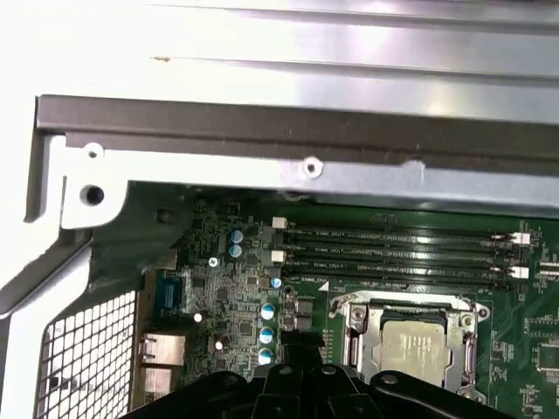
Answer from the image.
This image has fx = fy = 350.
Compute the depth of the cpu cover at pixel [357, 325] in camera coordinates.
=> 21.9 cm
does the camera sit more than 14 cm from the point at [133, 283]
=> Yes
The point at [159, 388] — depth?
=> 19.5 cm
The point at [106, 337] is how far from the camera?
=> 15.8 cm
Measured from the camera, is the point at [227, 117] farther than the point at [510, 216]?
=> No
